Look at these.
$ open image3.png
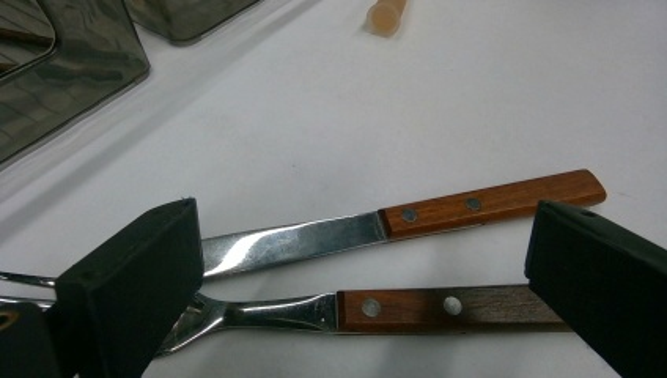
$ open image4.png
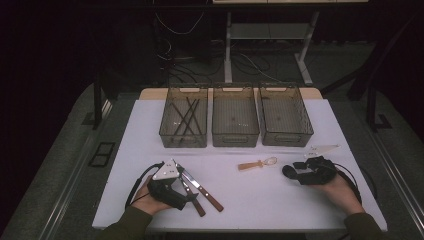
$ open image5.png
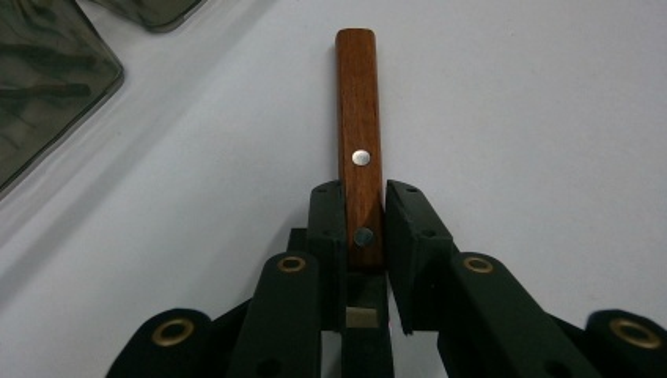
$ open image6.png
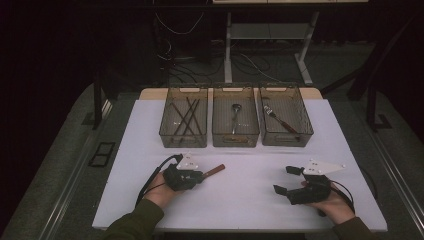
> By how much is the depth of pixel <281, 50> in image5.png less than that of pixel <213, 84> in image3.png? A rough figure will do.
35 mm.
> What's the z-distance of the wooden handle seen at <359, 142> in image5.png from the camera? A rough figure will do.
Approximately 98 mm.
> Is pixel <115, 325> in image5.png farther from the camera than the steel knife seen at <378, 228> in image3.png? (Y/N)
N.
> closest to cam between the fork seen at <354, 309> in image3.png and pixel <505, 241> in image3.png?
The fork seen at <354, 309> in image3.png.
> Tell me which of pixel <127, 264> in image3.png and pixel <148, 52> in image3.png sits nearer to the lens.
Pixel <127, 264> in image3.png.
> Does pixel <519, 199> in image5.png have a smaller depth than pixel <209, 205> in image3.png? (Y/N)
Y.
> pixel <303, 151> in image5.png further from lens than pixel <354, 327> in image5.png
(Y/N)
Y.
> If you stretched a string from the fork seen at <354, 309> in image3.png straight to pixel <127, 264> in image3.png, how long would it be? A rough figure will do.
Approximately 69 mm.
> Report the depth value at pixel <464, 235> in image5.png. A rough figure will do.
Approximately 109 mm.
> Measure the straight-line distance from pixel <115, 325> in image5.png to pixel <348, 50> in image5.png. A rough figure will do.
Approximately 112 mm.
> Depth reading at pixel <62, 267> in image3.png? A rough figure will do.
Approximately 119 mm.
